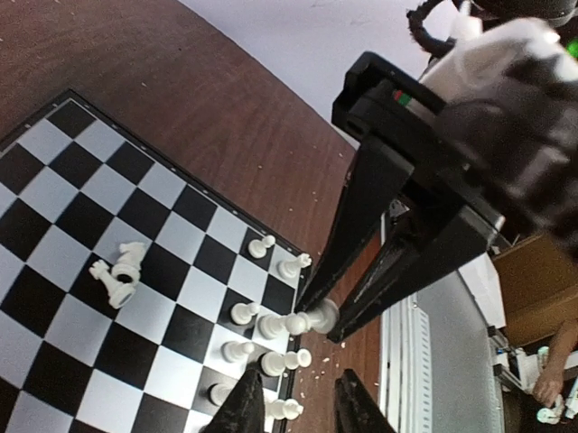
Input: Estimate depth: the spot at pixel [419, 243]. [cm] Roughly is fine.
Output: 11
Input: Which of these is closer to the viewer: the spot at pixel [89, 363] or the spot at pixel [409, 280]?
Output: spot at pixel [409, 280]
Input: Give the depth of the spot at pixel [107, 120] relative to the camera. [cm] Roughly is fine.
Output: 21
Input: Work out how far the spot at pixel [144, 211] is from the spot at pixel [107, 120]. [cm] Roughly is fine.
Output: 9
Input: For the spot at pixel [266, 141] and the spot at pixel [98, 244], whose distance to the camera is larger?
Output: spot at pixel [266, 141]
Input: how far away is the spot at pixel [144, 211] from the camera in this shot
[cm] Roughly is fine.
Output: 20
